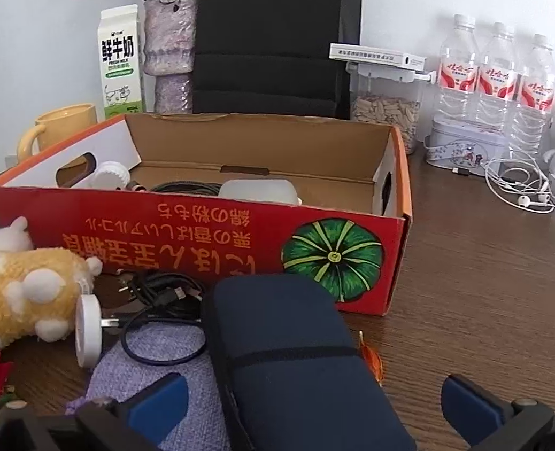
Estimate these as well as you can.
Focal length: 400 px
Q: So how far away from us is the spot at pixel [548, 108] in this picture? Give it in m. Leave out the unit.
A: 0.478
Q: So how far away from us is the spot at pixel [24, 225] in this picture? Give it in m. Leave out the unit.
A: 0.266
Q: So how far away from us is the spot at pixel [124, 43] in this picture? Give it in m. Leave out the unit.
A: 0.613
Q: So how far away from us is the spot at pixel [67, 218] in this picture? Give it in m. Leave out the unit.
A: 0.258
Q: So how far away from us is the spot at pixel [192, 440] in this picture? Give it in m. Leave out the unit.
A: 0.146
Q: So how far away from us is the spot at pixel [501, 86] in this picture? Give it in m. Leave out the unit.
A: 0.496
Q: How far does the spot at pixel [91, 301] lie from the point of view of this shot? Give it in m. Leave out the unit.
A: 0.193
